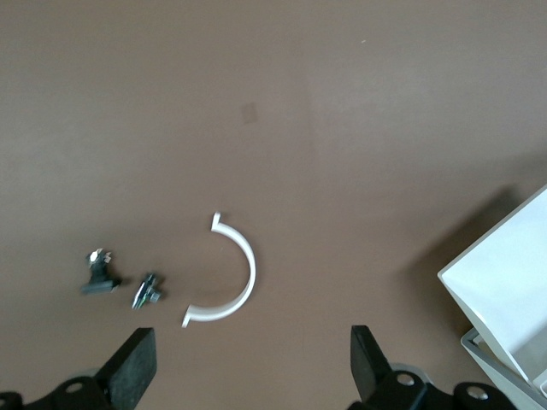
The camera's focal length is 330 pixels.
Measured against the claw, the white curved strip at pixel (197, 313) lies left.
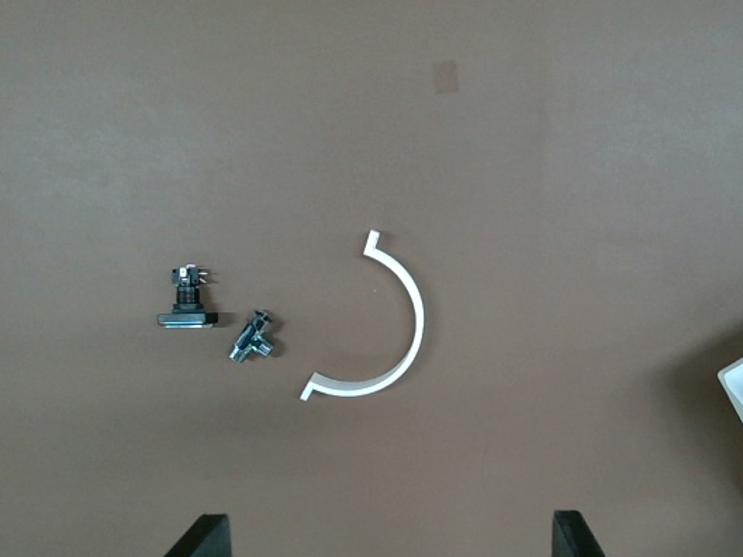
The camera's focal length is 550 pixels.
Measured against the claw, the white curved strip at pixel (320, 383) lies left.
